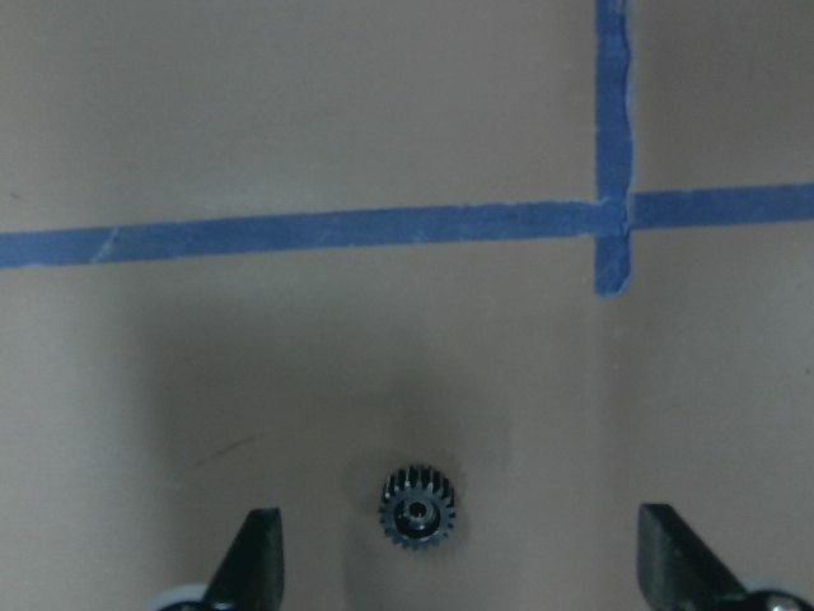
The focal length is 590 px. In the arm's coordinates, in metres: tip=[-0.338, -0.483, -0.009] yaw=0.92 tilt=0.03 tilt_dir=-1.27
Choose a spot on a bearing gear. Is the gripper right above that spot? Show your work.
Bearing gear: at (416, 509)
Where the gripper would land: (456, 519)
Gap right in the picture ~ -0.010 m
Gap up in the picture ~ 0.004 m
Picture right, in the arm's axes = (cos(yaw), sin(yaw)) = (cos(0.92), sin(0.92)) = (0.606, 0.796)
Picture up, in the arm's axes = (-sin(yaw), cos(yaw)) = (-0.796, 0.606)
Move = gap right * picture right + gap up * picture up = -0.010 * (0.606, 0.796) + 0.004 * (-0.796, 0.606) = (-0.009, -0.006) m
Target = tip + move = (-0.338, -0.483) + (-0.009, -0.006) = (-0.347, -0.489) m
Length of the move = sqrt((-0.009)**2 + (-0.006)**2) = 0.011 m
Lined up (within 0.02 m)? 0.011 < 0.02, so yes
